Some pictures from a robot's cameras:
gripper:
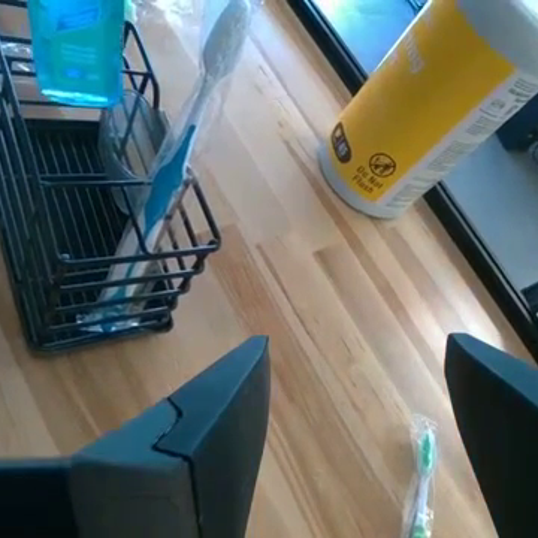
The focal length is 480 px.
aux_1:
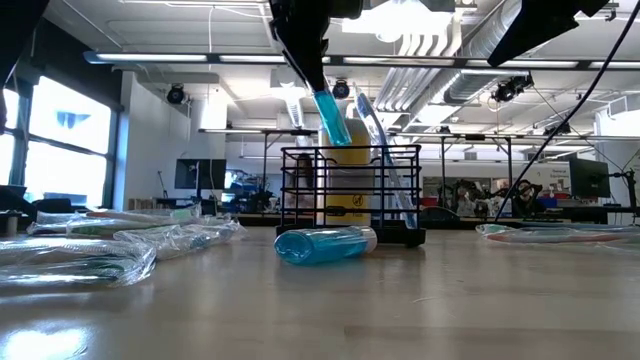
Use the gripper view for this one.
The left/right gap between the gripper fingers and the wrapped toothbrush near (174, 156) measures 7.7 centimeters left.
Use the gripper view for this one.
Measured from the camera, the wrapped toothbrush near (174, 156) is 21.6 centimeters away.
